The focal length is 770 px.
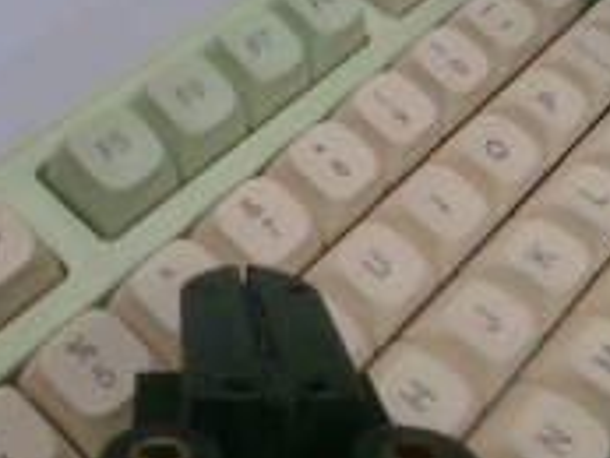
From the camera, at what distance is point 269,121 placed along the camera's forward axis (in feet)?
0.498

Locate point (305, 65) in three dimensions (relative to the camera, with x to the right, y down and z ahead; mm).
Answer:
(-1, -32, 155)

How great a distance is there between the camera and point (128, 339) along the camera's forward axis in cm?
11.3

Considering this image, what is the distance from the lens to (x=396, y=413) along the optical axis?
120 mm

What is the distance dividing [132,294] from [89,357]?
0.041 ft

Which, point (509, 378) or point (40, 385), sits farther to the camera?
point (509, 378)

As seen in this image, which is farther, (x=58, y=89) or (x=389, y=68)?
(x=58, y=89)

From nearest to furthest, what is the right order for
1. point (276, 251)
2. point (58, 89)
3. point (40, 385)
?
1. point (40, 385)
2. point (276, 251)
3. point (58, 89)

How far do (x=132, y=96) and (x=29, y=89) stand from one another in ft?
0.188

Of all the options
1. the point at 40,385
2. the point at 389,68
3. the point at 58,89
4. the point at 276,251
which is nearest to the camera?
the point at 40,385

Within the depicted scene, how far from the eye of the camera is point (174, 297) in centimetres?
11.9

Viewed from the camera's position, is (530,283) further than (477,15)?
No

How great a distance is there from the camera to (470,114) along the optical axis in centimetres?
16.5

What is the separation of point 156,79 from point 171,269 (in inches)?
1.53

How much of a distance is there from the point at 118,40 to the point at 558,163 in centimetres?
11.1

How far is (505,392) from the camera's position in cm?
13.3

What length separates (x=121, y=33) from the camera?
0.202m

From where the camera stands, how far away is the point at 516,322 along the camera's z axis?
13.4 centimetres

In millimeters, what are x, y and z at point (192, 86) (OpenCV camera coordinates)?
(-21, -26, 141)

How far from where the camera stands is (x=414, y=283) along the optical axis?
13.5 centimetres

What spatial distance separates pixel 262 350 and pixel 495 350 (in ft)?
0.193

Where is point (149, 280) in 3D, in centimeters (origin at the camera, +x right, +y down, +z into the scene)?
(-2.5, 0.8, 11.9)

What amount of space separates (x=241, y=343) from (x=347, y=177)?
6.3 cm
